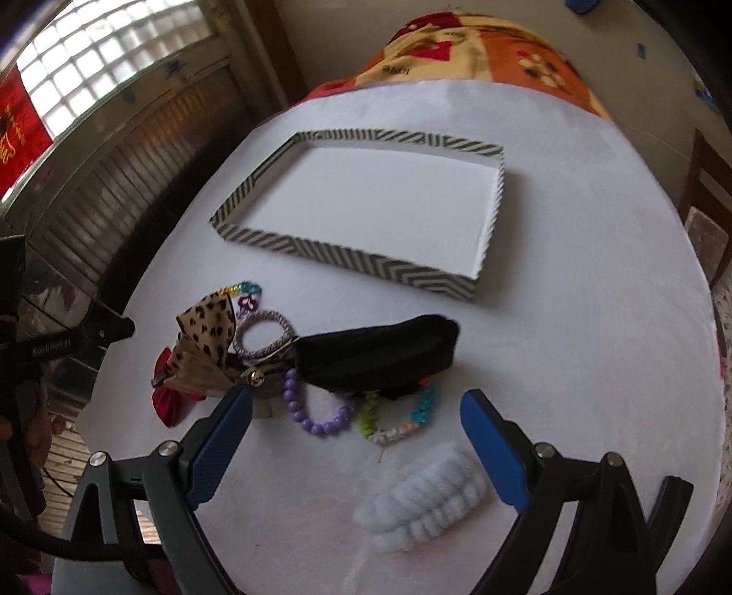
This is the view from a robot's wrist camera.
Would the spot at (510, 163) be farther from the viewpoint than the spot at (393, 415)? yes
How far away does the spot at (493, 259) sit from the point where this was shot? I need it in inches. around 9.3 inches
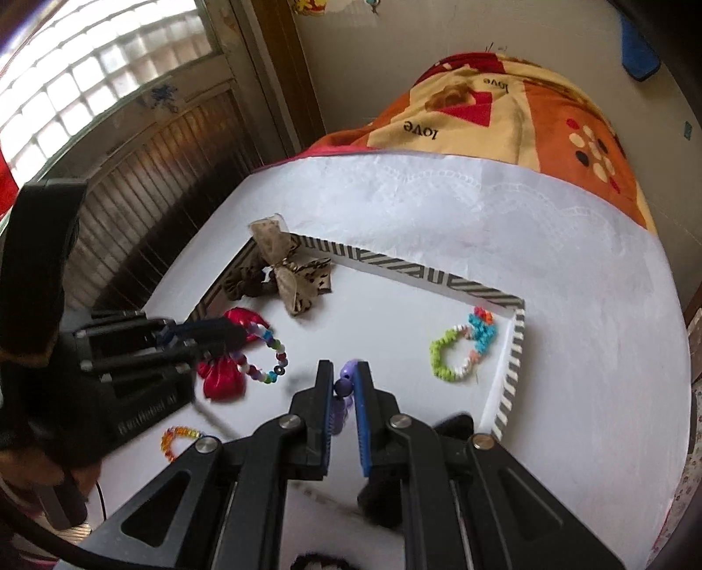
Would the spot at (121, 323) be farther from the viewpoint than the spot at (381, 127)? no
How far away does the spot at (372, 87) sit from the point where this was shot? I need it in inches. around 20.4 inches
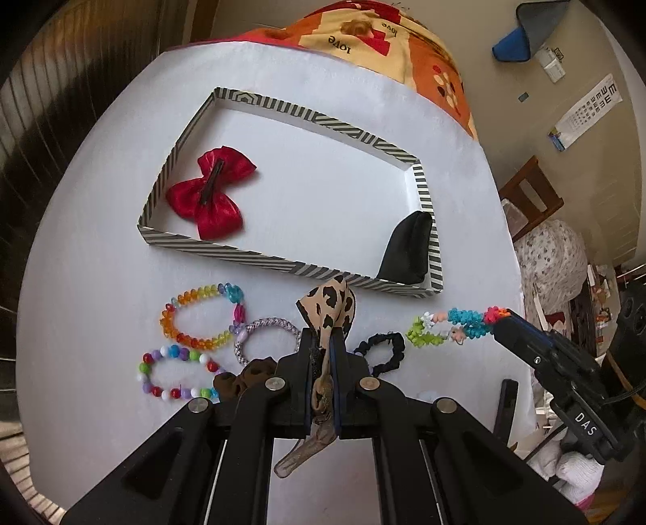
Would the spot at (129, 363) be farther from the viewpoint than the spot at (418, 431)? yes
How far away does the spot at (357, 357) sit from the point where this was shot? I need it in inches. around 3.8 inches
